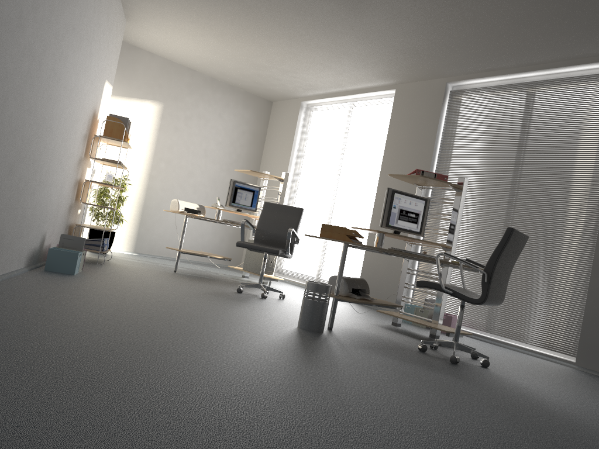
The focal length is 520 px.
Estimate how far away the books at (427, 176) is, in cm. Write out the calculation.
Endpoints: (411, 172), (448, 179)
True span ≈ 36.5 cm
Span in the image = √((448 - 411)² + (179 - 172)²) = 38 px
Distance = focal length × true span / span in the image = 520 × 36.5 / 38 = 499.5 cm
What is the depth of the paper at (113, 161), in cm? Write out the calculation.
Endpoints: (100, 159), (123, 163)
True span ≈ 26.9 cm
Span in the image = √((123 - 100)² + (163 - 159)²) = 23 px
Distance = focal length × true span / span in the image = 520 × 26.9 / 23 = 608.2 cm
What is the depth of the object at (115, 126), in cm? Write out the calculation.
Endpoints: (105, 124), (129, 130)
True span ≈ 28.8 cm
Span in the image = √((129 - 105)² + (130 - 124)²) = 25 px
Distance = focal length × true span / span in the image = 520 × 28.8 / 25 = 599.0 cm
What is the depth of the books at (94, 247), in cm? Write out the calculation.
Endpoints: (84, 247), (107, 249)
True span ≈ 27.2 cm
Span in the image = √((107 - 84)² + (249 - 247)²) = 23 px
Distance = focal length × true span / span in the image = 520 × 27.2 / 23 = 615.0 cm
